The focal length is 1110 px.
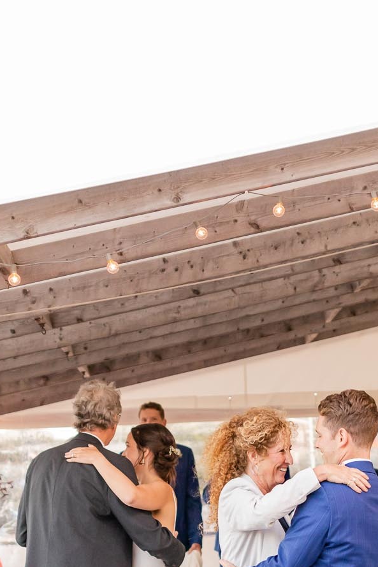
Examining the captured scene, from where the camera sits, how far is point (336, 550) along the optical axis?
311 cm

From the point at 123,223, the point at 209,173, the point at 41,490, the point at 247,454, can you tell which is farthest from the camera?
the point at 123,223

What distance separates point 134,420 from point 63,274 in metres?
4.88

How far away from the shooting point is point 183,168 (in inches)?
175

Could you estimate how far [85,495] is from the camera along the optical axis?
4.08 metres

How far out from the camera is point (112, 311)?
784 centimetres

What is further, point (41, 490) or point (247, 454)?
point (41, 490)

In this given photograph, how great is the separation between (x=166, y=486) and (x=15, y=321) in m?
3.74

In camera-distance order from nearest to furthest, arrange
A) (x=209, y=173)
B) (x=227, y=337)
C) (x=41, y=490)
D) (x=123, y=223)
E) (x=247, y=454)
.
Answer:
(x=247, y=454) < (x=41, y=490) < (x=209, y=173) < (x=123, y=223) < (x=227, y=337)

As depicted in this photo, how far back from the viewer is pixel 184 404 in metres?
10.9

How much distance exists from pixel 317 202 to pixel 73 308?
241 cm

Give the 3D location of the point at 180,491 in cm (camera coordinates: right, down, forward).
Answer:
(-5, 123, 652)

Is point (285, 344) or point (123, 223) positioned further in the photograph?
point (285, 344)

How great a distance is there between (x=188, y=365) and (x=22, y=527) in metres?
6.58

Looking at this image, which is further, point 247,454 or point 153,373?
point 153,373

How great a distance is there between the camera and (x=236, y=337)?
10.2m

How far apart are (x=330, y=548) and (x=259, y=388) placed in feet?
25.5

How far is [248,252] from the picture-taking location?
6.95m

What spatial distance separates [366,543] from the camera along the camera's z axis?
313 cm

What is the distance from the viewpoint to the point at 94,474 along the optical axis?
4.10m

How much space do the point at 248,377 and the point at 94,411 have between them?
6.79 m

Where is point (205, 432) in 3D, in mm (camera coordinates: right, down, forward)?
(179, 1617, 11944)

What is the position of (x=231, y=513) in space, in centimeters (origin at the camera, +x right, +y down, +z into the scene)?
(13, 72, 345)
